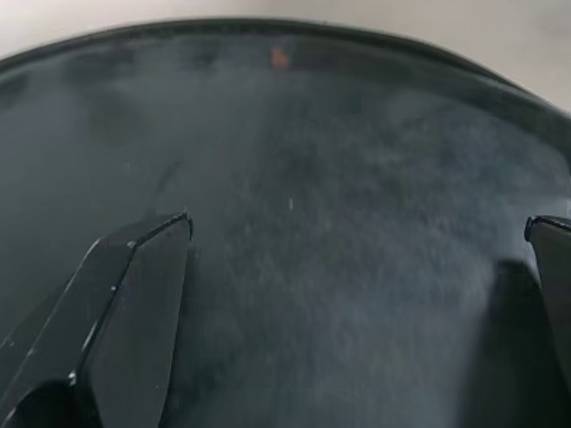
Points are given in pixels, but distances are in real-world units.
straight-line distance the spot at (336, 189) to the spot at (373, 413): 0.048 meters
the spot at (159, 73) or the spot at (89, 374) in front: the spot at (89, 374)
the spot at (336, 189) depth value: 0.121 meters
